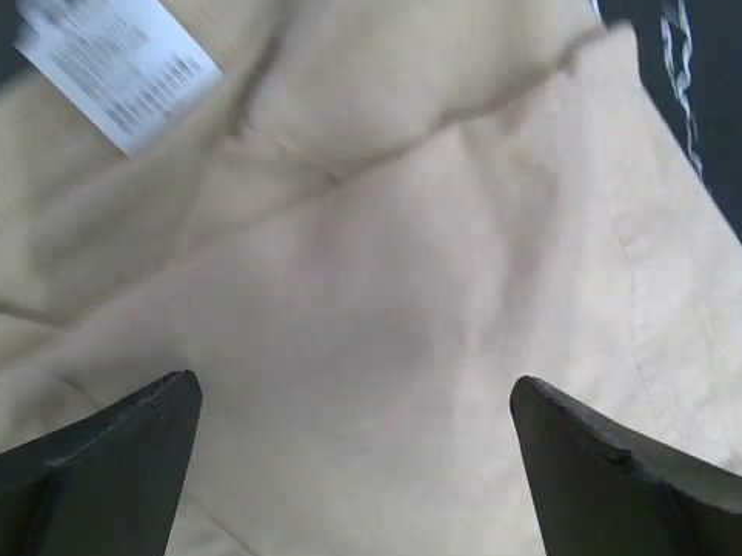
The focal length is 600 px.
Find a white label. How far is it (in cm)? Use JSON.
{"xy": [116, 53], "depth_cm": 14.2}
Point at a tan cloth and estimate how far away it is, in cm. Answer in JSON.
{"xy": [430, 199], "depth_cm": 17.2}
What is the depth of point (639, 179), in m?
0.191
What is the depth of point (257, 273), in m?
0.160
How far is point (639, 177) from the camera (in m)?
0.191
